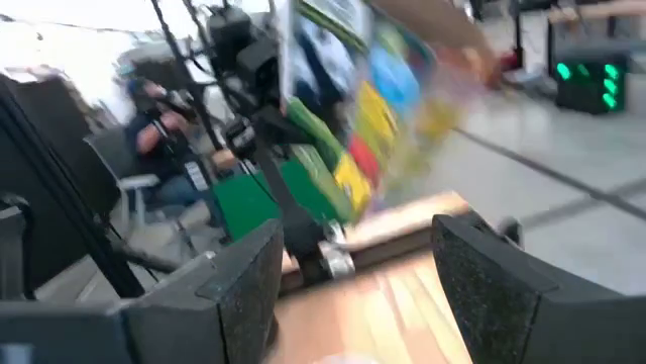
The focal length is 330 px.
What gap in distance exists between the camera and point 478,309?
0.257ft

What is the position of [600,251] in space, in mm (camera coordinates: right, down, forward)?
(1436, 358, 1658)

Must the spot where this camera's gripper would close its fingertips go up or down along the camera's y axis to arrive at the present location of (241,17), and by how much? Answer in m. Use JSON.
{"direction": "up", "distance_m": 0.241}

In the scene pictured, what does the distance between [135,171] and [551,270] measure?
9.104 ft

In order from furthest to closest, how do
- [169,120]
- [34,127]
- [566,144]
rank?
[566,144], [169,120], [34,127]

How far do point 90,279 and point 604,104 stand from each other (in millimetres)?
5239

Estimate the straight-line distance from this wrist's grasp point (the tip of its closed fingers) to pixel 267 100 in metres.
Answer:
0.376

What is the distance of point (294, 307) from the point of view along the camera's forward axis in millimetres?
687

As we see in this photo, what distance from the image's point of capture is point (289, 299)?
0.714 meters

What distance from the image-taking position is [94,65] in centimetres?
402.7

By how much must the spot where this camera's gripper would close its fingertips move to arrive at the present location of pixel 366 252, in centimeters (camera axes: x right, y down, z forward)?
(9.8, 14.5, 65.0)

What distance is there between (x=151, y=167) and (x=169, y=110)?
0.438 meters

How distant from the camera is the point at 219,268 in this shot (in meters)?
0.069

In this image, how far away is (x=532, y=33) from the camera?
4.295m

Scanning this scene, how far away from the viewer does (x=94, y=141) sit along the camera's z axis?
246.2 cm

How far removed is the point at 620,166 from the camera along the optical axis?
7.361ft

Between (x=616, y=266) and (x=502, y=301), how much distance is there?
2.061 m

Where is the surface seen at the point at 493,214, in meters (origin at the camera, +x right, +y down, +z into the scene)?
(1.162, 0.224, 2.185)

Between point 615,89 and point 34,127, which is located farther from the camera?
point 615,89

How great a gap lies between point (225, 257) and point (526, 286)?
2.46 inches

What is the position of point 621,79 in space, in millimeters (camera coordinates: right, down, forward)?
(2684, -907, 2883)

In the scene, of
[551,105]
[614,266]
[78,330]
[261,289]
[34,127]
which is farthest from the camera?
[551,105]

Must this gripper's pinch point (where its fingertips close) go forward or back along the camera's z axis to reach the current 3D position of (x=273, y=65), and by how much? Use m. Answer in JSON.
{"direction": "forward", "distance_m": 0.319}

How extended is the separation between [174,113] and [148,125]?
0.663 feet

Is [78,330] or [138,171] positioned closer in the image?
[78,330]

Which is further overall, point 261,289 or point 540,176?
point 540,176

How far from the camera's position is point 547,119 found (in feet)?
10.743
